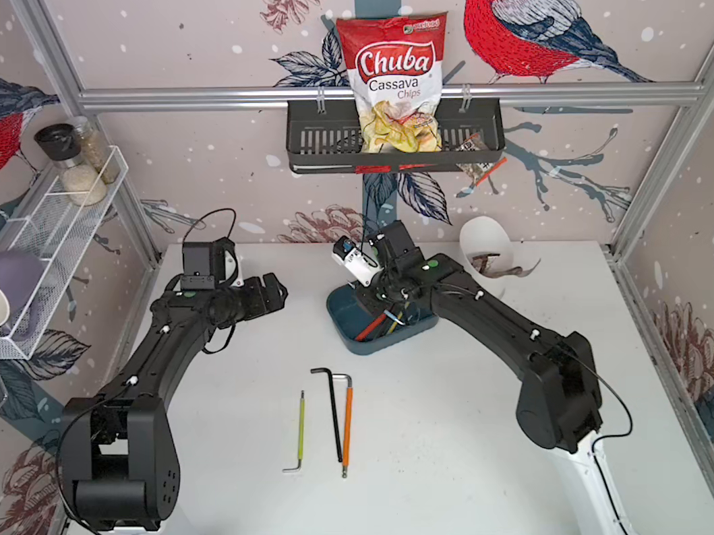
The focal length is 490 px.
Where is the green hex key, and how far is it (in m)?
(303, 405), 0.966 m
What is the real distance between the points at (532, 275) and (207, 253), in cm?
64.0
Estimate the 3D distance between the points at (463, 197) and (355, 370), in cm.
50.0
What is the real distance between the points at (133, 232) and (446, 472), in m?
0.910
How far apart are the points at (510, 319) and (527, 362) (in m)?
0.067
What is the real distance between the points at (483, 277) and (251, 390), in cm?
53.6
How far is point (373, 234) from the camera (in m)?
0.773
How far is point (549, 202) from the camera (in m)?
1.208
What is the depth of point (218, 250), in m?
0.742
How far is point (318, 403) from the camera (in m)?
0.970
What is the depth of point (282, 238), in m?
1.258
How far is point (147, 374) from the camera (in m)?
0.521
